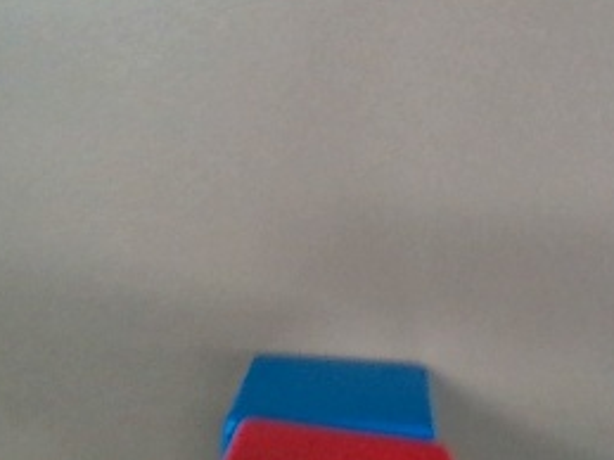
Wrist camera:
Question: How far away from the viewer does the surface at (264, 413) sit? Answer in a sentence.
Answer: Its depth is about 22.2 centimetres.

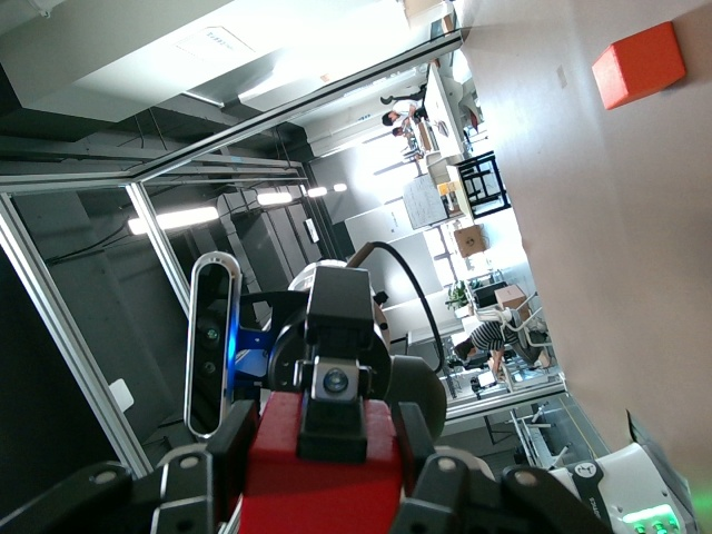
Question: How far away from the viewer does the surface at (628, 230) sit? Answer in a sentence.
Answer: Its depth is about 57.0 centimetres.

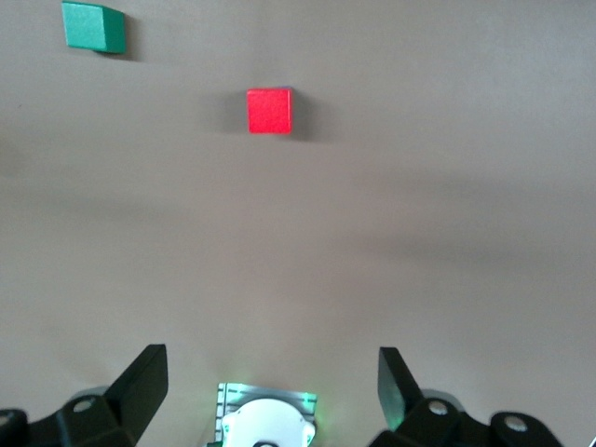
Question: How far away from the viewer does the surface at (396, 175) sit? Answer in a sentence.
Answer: Its depth is about 53.7 centimetres.

